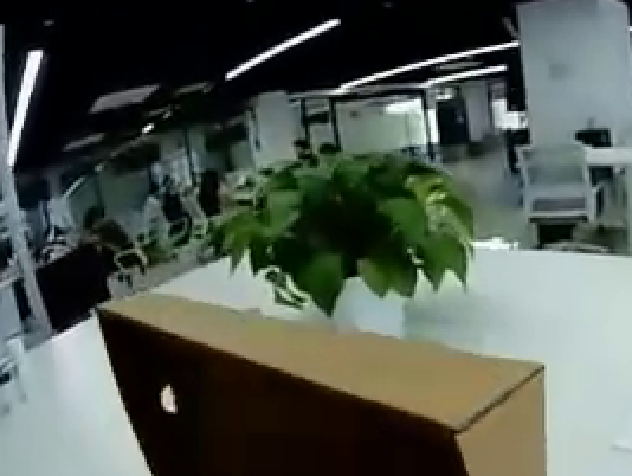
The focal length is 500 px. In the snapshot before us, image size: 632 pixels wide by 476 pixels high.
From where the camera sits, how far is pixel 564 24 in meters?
4.70

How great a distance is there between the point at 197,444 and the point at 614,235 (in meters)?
3.37

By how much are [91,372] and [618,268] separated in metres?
1.13

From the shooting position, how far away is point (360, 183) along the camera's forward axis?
656 mm

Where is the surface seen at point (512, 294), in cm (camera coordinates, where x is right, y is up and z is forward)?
(34.6, -9.9, 83.3)

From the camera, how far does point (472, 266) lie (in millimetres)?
1051

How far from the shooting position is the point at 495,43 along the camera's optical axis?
531.1 cm

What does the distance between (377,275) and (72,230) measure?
19.626ft

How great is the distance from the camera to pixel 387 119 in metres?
5.84

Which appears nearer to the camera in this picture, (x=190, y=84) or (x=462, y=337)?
(x=462, y=337)

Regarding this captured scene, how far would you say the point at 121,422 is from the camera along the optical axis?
2.383 ft

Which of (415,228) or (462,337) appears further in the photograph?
(462,337)

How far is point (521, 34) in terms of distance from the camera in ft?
16.54

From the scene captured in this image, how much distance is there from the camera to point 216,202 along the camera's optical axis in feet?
19.12

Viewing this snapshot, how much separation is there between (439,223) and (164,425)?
1.471ft

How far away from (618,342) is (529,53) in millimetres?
5351

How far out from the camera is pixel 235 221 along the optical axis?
0.72 meters

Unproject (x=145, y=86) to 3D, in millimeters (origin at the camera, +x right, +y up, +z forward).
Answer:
(-2230, 1881, 5834)

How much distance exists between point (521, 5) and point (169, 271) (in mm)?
4808

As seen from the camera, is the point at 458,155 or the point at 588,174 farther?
the point at 458,155

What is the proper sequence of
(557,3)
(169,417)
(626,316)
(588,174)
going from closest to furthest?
1. (169,417)
2. (626,316)
3. (588,174)
4. (557,3)

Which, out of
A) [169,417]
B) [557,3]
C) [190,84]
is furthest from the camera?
[190,84]

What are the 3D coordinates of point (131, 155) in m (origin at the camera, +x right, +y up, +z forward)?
(-2.412, 1.088, 6.061)
